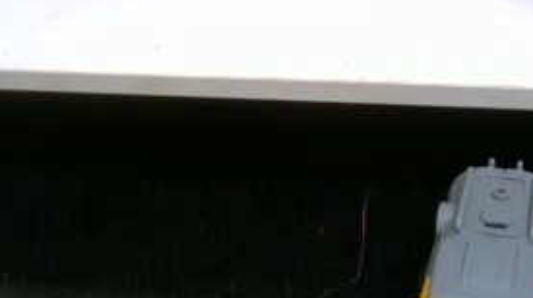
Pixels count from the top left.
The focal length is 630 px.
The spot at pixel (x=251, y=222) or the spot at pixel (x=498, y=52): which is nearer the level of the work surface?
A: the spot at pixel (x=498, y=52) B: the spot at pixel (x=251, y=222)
B
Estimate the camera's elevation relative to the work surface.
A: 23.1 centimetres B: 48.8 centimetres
A
